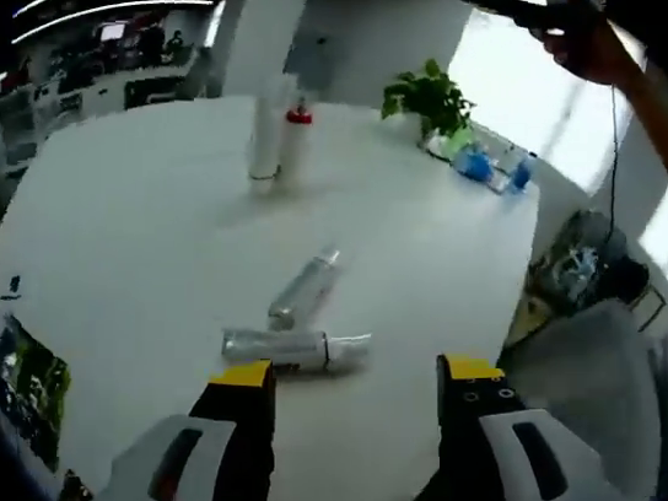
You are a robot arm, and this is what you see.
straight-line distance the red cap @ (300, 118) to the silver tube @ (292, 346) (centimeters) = 29.7
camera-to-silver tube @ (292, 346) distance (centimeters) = 18.8
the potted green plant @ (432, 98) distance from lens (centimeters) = 82.1
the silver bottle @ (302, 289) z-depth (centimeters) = 23.4
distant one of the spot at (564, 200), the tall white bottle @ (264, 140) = spot at (564, 200)
